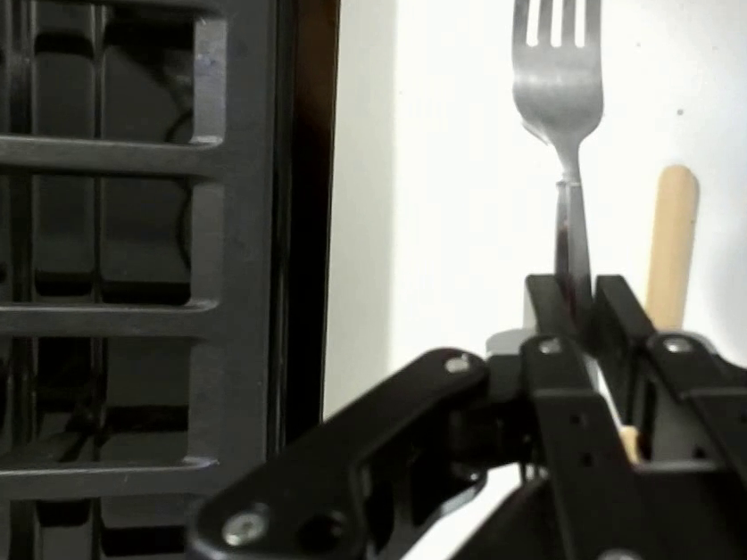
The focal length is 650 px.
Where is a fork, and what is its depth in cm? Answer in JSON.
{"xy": [556, 88], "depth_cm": 17.5}
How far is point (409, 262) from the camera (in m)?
0.250
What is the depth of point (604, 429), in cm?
9.5
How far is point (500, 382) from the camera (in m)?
0.125
